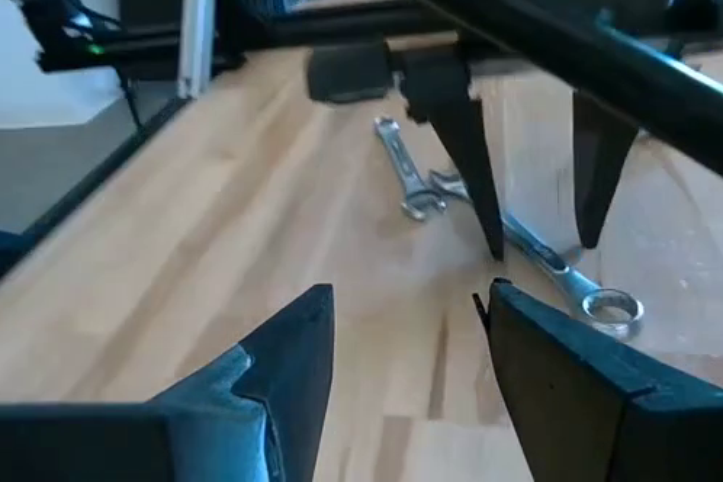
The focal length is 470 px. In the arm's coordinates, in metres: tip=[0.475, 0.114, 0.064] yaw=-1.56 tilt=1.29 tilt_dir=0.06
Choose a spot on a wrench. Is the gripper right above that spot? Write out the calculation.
Wrench: pixel (550, 263)
Spot straight below the gripper: (436, 455)
Error right in the image ≈ 0.060 m
Error up in the image ≈ 0.077 m
Image right, in the arm's axes = (cos(yaw), sin(yaw)) = (cos(-1.56), sin(-1.56)) = (0.011, -1.000)
Image up, in the arm's axes = (-sin(yaw), cos(yaw)) = (1.000, 0.011)
Move = error right · image right + error up · image up = 0.060 · (0.011, -1.000) + 0.077 · (1.000, 0.011) = (0.078, -0.059) m
New position = tip + move = (0.475, 0.114) + (0.078, -0.059) = (0.553, 0.055) m
Distance to move = √(0.078² + (-0.059)²) = 0.098 m
Lined up (within 0.02 m)? 0.098 ≥ 0.02, so no
